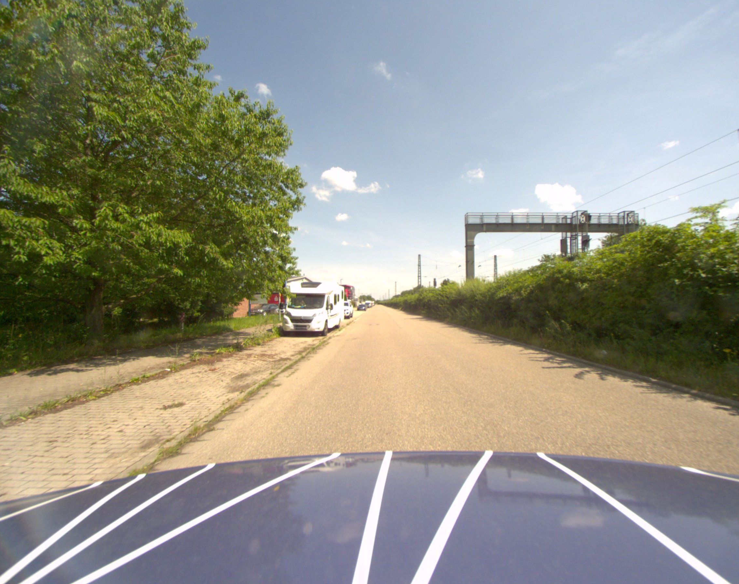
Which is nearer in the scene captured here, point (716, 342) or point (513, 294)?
point (716, 342)

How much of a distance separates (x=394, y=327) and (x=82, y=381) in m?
15.1

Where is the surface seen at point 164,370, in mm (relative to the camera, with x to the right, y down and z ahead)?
(-4897, 1894, 7424)

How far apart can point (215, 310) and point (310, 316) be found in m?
14.1

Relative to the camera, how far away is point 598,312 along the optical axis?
739 centimetres

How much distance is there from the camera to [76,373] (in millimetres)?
7104

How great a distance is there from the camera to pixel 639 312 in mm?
6322

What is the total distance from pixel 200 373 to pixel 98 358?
3435mm

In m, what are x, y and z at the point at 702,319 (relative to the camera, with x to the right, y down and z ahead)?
(6.08, 0.49, 4.95)

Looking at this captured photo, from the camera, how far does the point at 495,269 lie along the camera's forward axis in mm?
57858

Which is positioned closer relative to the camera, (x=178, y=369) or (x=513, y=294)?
(x=178, y=369)

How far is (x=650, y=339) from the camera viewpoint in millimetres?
5773

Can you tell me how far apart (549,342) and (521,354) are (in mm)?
936

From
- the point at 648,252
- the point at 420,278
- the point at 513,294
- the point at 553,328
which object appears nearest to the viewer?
the point at 648,252

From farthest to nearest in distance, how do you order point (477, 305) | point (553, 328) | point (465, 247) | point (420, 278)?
point (420, 278) > point (465, 247) > point (477, 305) > point (553, 328)

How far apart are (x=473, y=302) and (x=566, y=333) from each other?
30.8 feet

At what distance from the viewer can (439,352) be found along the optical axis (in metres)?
9.31

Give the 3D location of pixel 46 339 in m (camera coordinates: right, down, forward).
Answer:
(-8.81, 1.34, 8.73)

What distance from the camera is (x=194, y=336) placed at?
13450 mm

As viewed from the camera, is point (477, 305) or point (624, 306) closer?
point (624, 306)

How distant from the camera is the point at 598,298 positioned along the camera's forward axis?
741 cm

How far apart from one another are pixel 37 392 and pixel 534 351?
448 inches

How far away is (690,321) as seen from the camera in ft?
16.7
